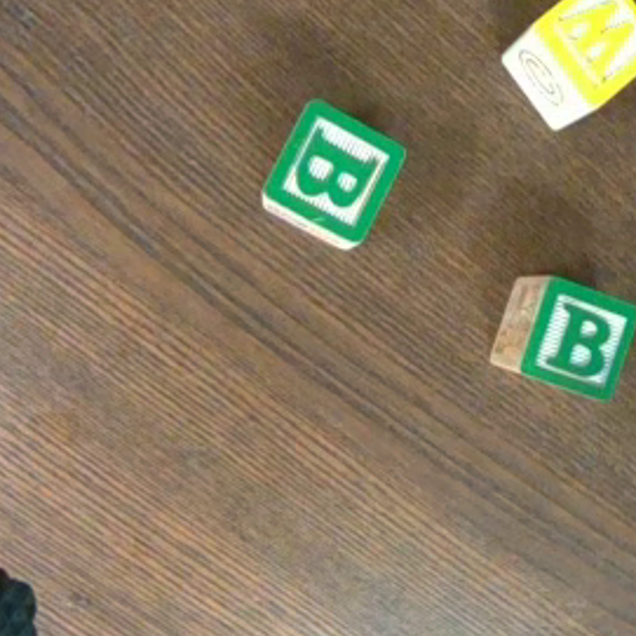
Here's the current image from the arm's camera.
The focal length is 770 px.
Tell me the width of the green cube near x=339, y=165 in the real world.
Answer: 2.9 cm.
